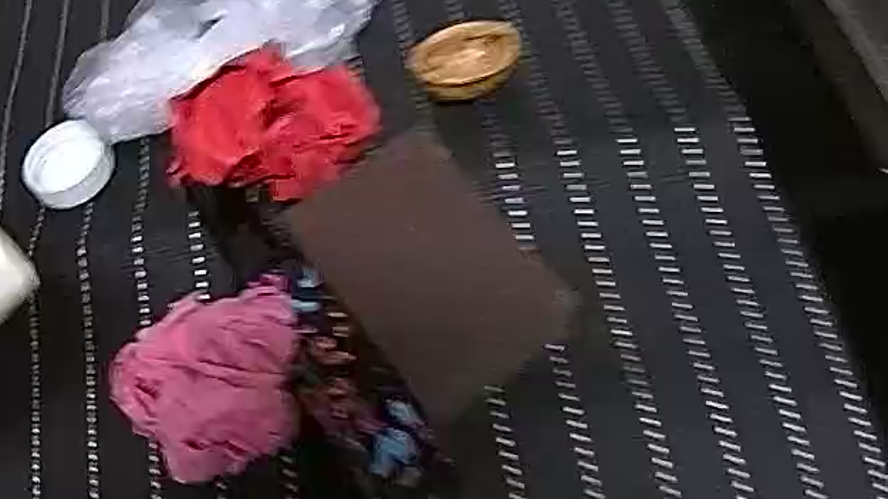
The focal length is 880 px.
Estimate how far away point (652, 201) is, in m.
0.266
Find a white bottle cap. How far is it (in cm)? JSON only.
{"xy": [66, 162], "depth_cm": 29.1}
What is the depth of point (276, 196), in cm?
25.4
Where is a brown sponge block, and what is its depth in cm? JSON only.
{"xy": [428, 273], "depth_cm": 23.5}
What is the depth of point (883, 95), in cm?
26.4
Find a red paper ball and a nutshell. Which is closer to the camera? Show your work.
Red paper ball: at (272, 124), depth ≈ 25.1 cm
Nutshell: at (466, 56), depth ≈ 28.9 cm
Comparison: 25.1 < 28.9
Answer: red paper ball
